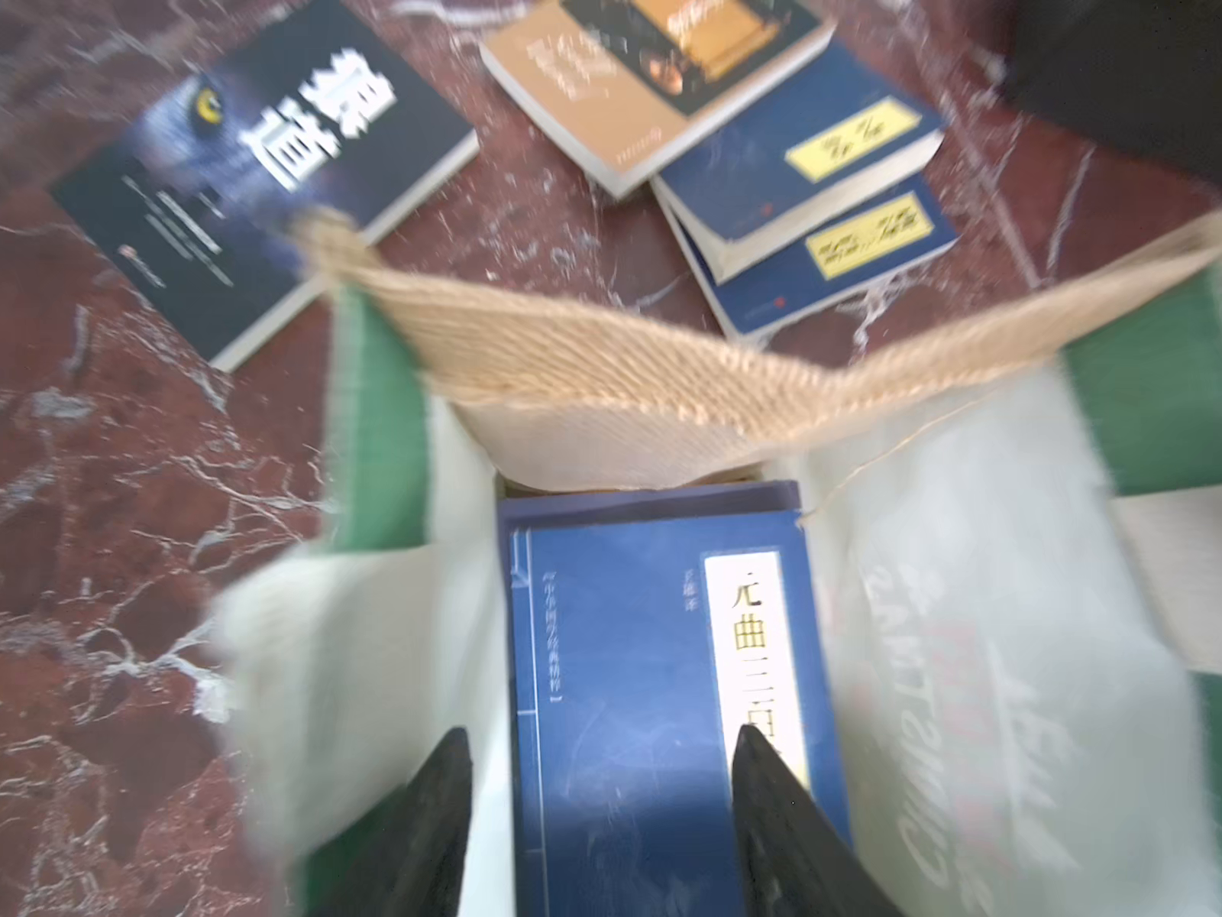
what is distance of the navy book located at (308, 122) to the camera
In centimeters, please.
32.3 cm
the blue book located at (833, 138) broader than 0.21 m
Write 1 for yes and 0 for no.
0
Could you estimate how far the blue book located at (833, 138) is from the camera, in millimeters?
344 mm
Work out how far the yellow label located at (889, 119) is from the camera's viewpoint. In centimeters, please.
34.8 cm
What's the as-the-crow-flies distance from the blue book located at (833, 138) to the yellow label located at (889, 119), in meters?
0.042 m
